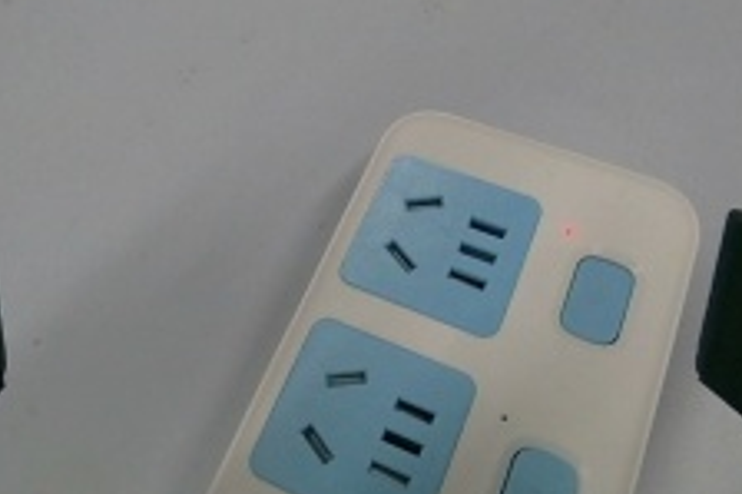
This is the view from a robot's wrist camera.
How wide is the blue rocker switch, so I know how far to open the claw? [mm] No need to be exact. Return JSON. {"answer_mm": 12}
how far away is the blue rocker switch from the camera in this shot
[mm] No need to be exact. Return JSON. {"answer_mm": 143}
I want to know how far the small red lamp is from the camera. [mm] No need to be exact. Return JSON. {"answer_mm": 151}
